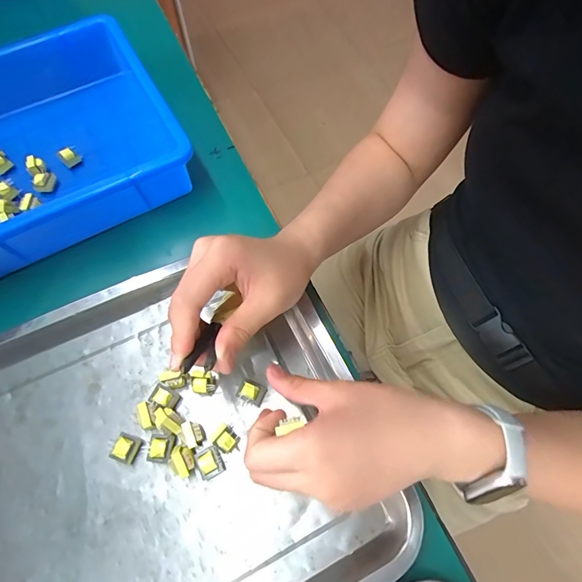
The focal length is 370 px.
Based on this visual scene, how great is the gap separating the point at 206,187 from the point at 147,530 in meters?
0.312

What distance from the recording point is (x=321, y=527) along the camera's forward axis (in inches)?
10.61

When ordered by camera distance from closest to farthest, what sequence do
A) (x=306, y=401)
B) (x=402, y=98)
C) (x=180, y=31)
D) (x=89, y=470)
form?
(x=306, y=401), (x=89, y=470), (x=402, y=98), (x=180, y=31)

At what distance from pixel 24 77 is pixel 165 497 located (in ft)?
1.559

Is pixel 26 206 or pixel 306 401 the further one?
pixel 26 206

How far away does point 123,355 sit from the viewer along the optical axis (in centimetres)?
32.3

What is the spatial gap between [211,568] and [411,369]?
0.911 ft

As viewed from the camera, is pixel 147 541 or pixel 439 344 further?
pixel 439 344

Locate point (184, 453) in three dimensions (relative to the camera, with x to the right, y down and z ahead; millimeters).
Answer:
(-79, 120, 276)

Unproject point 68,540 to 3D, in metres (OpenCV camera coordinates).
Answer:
(-0.157, 0.176, 0.264)

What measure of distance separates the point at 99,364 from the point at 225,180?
223mm

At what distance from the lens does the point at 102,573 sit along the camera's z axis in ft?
0.836

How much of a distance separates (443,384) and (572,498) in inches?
6.07

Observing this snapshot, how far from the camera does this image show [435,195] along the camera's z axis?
0.502m

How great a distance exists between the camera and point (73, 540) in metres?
0.265

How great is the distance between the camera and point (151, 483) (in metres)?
0.283

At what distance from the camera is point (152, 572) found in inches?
10.12

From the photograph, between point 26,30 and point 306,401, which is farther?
point 26,30

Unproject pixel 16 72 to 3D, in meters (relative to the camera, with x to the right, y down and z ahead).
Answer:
(-0.310, -0.247, 0.422)

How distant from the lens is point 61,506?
274mm

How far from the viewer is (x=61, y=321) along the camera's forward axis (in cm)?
31.6

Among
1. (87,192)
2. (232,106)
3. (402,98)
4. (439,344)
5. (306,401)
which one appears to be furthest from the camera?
(232,106)

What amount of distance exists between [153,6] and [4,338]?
1.161 metres
